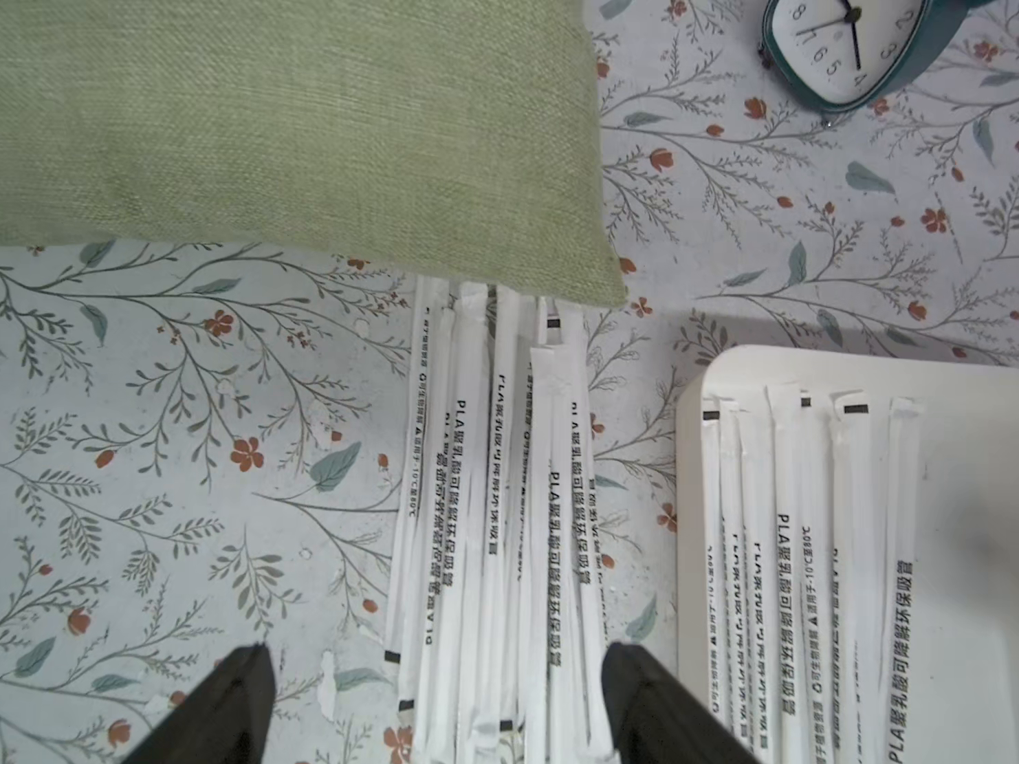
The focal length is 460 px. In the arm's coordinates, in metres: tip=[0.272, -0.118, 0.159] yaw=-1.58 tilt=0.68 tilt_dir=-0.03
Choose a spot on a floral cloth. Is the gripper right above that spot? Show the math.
Floral cloth: at (117, 448)
Going straight down, the gripper lands at: (446, 577)
Error right in the picture ≈ -0.180 m
Error up in the picture ≈ 0.063 m
Picture right, in the arm's axes = (cos(yaw), sin(yaw)) = (cos(-1.58), sin(-1.58)) = (-0.009, -1.000)
Picture up, in the arm's axes = (-sin(yaw), cos(yaw)) = (1.000, -0.009)
Move = error right × picture right + error up × picture up = -0.180 × (-0.009, -1.000) + 0.063 × (1.000, -0.009) = (0.065, 0.179) m
Goal = tip + move = (0.272, -0.118) + (0.065, 0.179) = (0.337, 0.061) m
Length of the move = √(0.065² + 0.179²) = 0.190 m
Lined up (within 0.02 m)? 0.190 ≥ 0.02, so no
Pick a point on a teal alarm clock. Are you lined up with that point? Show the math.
Teal alarm clock: at (846, 49)
Going straight down, the gripper lands at: (446, 577)
Error right in the picture ≈ 0.234 m
Error up in the picture ≈ 0.273 m
Picture right, in the arm's axes = (cos(yaw), sin(yaw)) = (cos(-1.58), sin(-1.58)) = (-0.009, -1.000)
Picture up, in the arm's axes = (-sin(yaw), cos(yaw)) = (1.000, -0.009)
Move = error right × picture right + error up × picture up = 0.234 × (-0.009, -1.000) + 0.273 × (1.000, -0.009) = (0.271, -0.236) m
Goal = tip + move = (0.272, -0.118) + (0.271, -0.236) = (0.543, -0.354) m
Length of the move = √(0.271² + (-0.236)²) = 0.359 m
Lined up (within 0.02 m)? 0.359 ≥ 0.02, so no
